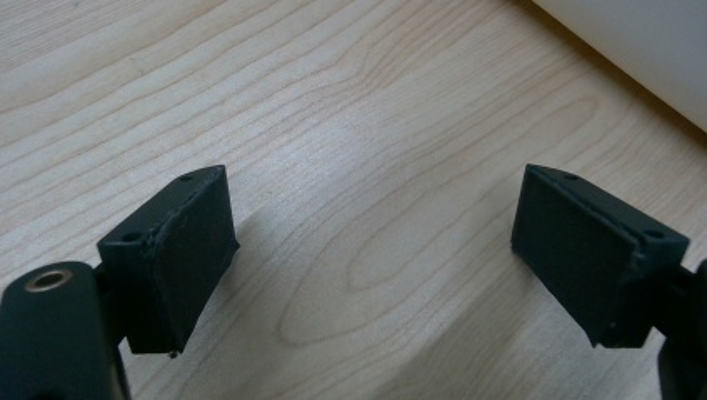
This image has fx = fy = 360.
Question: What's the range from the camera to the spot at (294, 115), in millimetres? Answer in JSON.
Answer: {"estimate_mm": 120}

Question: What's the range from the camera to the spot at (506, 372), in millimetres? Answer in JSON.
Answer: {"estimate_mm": 92}

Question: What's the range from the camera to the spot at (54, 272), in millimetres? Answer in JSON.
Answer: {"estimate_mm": 64}

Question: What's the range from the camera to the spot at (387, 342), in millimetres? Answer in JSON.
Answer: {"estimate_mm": 95}

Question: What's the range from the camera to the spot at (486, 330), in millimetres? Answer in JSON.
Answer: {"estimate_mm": 96}

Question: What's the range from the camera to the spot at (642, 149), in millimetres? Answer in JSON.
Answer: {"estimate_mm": 119}

